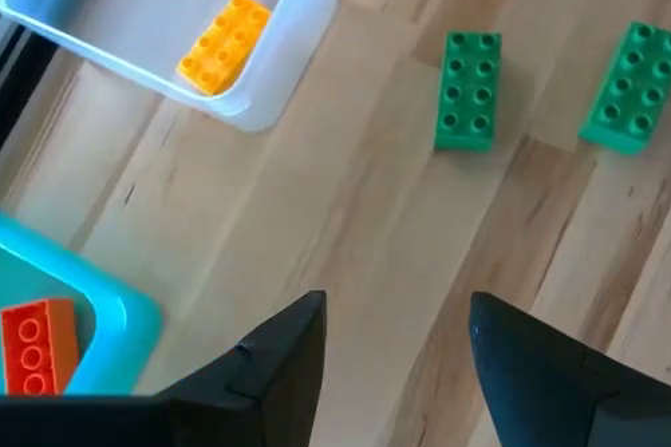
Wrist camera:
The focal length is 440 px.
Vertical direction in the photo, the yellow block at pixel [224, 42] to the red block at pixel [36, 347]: down.
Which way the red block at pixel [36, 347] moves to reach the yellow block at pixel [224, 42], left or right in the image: right.
